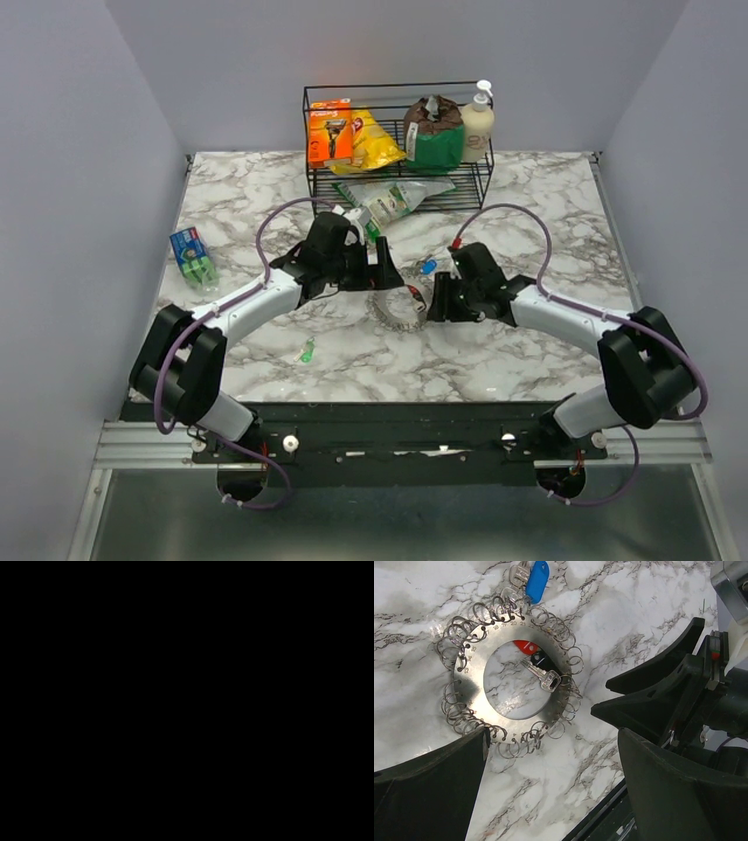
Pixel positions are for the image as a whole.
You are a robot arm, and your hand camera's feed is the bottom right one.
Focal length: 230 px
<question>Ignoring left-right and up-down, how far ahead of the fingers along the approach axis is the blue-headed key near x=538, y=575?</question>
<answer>18.2 cm or so.</answer>
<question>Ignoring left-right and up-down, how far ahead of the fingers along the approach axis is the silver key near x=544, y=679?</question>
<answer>11.2 cm or so.</answer>
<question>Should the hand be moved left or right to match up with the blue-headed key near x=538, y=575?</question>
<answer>Left, that's it.</answer>
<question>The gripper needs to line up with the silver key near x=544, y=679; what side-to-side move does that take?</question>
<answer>1.5 cm left, roughly.</answer>
